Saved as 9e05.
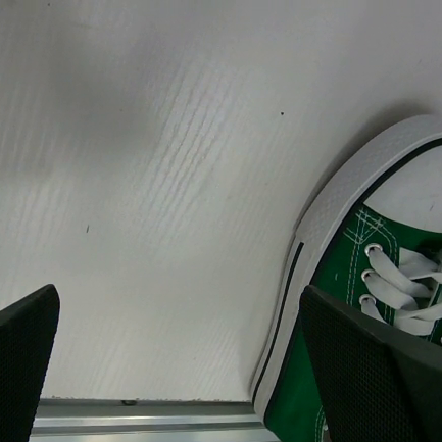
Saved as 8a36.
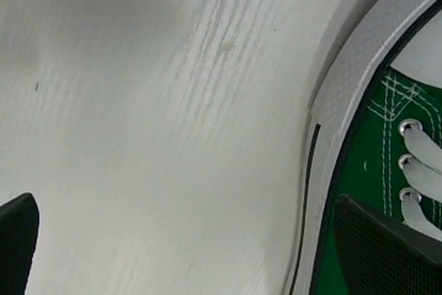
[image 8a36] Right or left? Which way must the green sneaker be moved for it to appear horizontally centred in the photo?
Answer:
left
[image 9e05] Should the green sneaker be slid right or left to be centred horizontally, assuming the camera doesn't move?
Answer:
left
